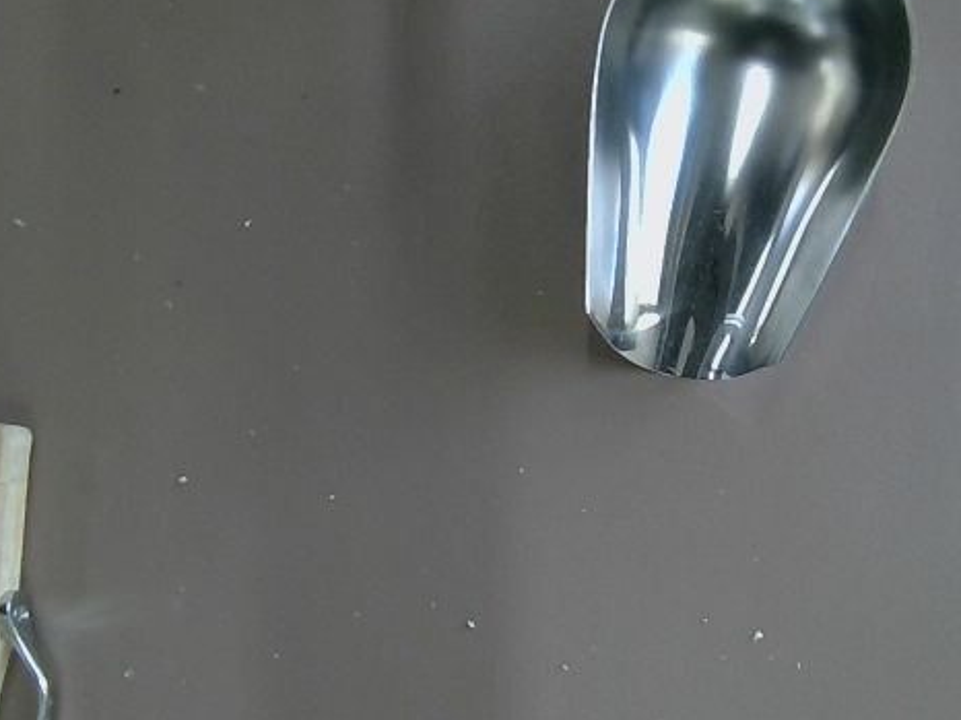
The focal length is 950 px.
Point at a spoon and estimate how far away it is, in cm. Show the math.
Location: (751, 85)
Endpoints: (590, 165), (870, 176)
Size in pixels = sqrt((870 - 590)^2 + (176 - 165)^2) = 280 px
Actual size ≈ 8.8 cm
Depth = focal length * actual size / size in pixels = 950 * 8.8 / 280 = 29.9 cm
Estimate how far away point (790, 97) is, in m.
0.301
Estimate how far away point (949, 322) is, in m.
0.329
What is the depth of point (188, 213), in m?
0.343
